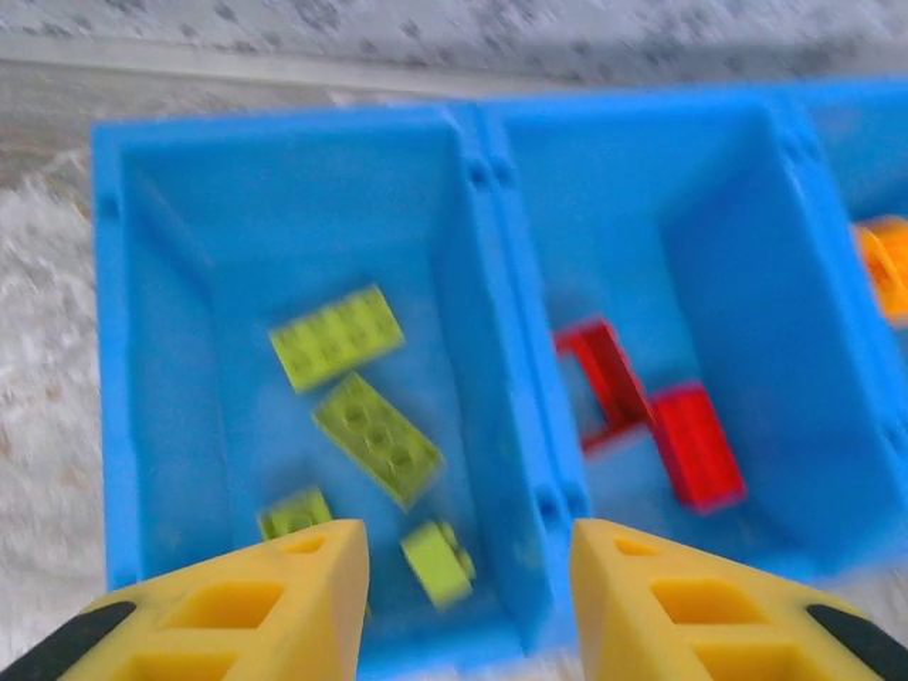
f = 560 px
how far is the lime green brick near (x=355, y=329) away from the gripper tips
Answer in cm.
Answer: 21.7
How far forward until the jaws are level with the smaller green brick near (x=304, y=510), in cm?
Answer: 13.8
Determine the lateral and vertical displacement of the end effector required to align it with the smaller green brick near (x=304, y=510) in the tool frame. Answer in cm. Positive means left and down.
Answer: [7.9, 11.8]
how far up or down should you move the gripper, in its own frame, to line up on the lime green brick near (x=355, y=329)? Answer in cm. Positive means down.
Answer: 5.1
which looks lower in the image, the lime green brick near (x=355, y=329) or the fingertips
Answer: the fingertips
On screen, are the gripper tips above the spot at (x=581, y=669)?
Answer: yes
